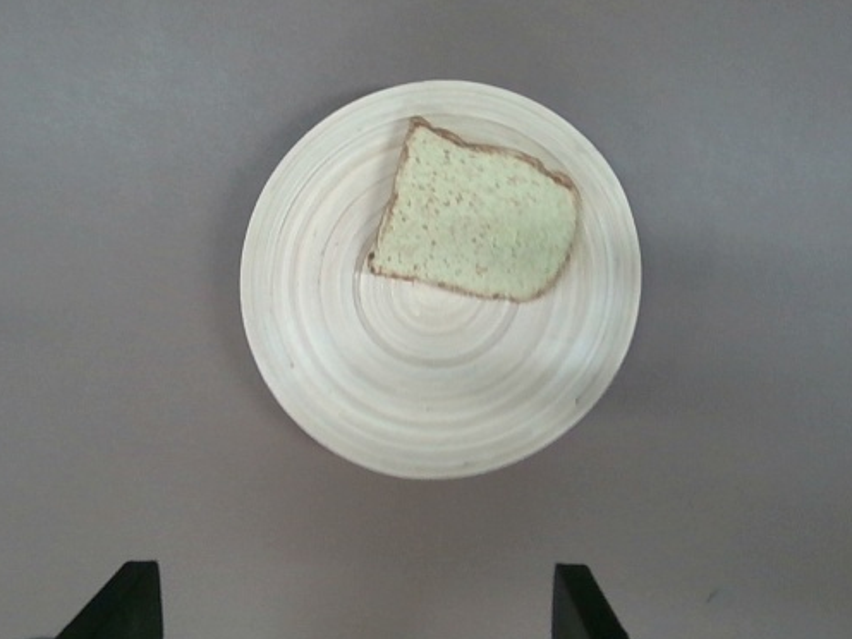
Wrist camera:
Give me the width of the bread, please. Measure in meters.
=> Around 0.14 m.
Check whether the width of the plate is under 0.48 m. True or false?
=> True.
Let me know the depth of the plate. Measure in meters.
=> Around 0.55 m.
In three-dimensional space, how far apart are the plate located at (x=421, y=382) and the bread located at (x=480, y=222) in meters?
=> Around 0.14 m.
